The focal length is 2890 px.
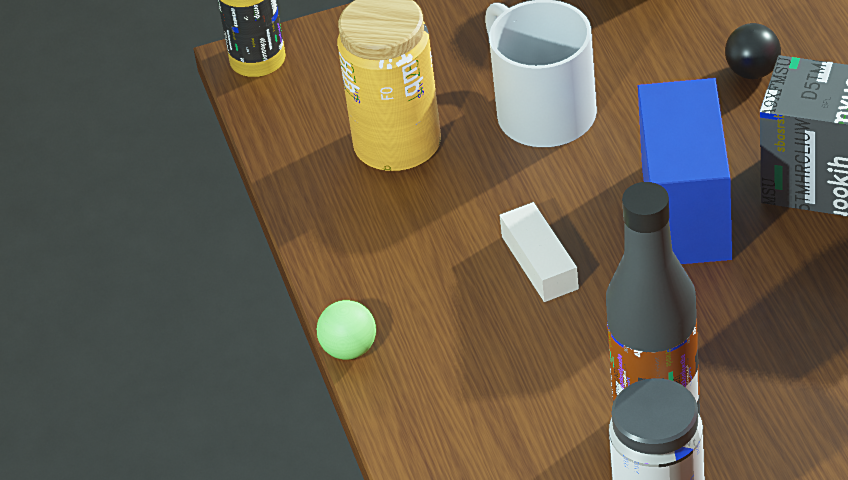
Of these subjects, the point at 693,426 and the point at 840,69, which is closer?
the point at 693,426

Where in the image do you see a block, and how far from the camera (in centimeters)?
[539,252], 212.3 centimeters

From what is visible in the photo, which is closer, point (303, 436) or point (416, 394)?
point (416, 394)

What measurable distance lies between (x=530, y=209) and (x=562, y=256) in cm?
5.5

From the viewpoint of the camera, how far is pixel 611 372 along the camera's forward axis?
1975 millimetres

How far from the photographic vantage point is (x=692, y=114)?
83.38 inches

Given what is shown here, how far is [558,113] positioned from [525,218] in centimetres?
10.4

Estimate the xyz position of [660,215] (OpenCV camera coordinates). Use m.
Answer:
(0.152, -0.016, 1.856)

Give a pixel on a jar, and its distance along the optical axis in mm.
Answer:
[389,83], 2156 mm

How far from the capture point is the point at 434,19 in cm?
234.7

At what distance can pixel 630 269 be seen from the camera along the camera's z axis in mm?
1894

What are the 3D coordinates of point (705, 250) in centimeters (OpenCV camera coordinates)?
(20.7, 0.8, 212.3)

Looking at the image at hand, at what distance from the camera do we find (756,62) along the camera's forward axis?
7.331ft

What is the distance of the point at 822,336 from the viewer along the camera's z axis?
2.072 metres

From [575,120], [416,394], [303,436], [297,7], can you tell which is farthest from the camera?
[297,7]

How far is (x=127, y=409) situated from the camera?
292.9 centimetres

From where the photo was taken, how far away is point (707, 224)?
210.4 centimetres

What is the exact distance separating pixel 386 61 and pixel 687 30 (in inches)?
11.50

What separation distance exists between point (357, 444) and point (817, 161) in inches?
15.72
